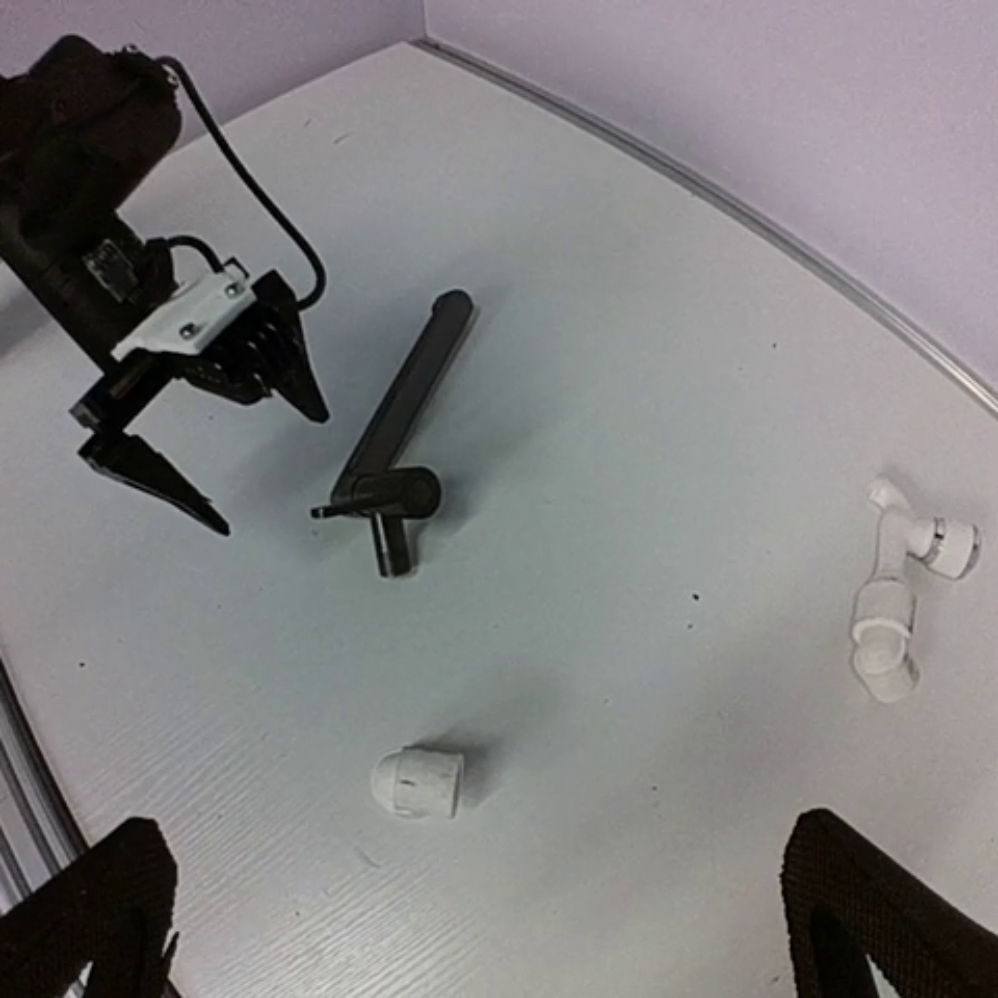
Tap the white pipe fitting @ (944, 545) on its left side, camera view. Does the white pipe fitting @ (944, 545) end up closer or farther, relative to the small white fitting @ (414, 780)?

farther

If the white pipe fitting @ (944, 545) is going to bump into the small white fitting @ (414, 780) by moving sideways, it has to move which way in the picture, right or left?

left

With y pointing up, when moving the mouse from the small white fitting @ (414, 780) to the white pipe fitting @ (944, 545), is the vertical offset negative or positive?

positive

